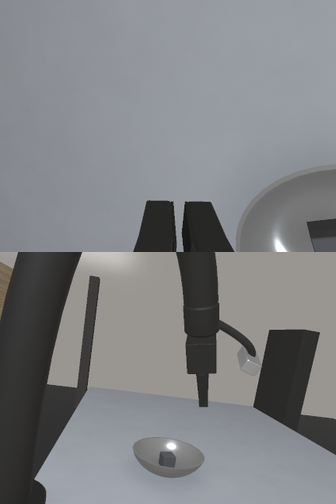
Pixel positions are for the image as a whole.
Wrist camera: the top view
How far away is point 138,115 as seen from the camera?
0.729 feet

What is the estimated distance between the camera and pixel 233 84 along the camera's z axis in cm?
19.0

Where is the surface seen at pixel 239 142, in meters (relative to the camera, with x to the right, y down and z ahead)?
(0.053, 0.013, 0.197)

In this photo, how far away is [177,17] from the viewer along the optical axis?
0.196 meters

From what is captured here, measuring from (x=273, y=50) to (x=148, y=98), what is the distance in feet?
0.320

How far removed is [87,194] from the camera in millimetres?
262

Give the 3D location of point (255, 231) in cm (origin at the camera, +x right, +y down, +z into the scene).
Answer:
(6.5, 7.9, 18.7)

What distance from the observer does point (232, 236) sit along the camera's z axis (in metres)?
0.213

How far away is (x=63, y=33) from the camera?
9.18 inches

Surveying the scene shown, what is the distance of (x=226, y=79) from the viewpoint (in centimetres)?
19.2

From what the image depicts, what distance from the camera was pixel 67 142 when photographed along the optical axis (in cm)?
25.7

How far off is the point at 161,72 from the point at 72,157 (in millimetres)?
132
